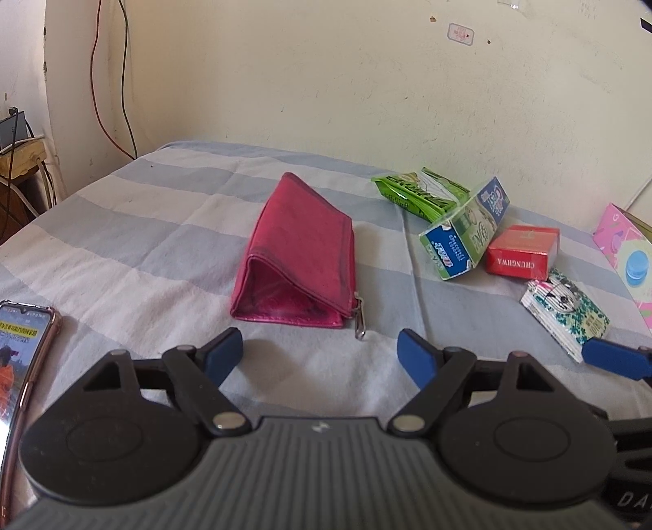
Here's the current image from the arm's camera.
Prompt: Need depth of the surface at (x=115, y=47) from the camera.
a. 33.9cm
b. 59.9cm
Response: a.

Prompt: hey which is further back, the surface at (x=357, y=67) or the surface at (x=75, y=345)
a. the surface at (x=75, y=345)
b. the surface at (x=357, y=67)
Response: b.

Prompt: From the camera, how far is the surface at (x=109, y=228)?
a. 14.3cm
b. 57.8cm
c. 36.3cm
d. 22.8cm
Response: d.

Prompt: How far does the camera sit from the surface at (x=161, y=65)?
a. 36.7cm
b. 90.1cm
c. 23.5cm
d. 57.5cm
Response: a.

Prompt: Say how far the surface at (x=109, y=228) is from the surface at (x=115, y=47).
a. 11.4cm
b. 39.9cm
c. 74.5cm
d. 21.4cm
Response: b.

